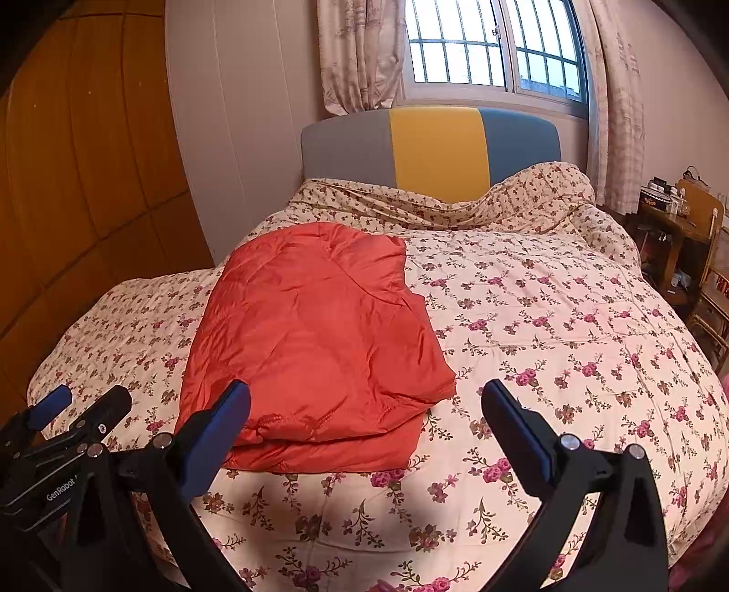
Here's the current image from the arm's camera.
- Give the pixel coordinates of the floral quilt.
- column 547, row 328
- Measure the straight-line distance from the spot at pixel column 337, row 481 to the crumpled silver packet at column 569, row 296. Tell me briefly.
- This image doesn't seem to have a crumpled silver packet in it.
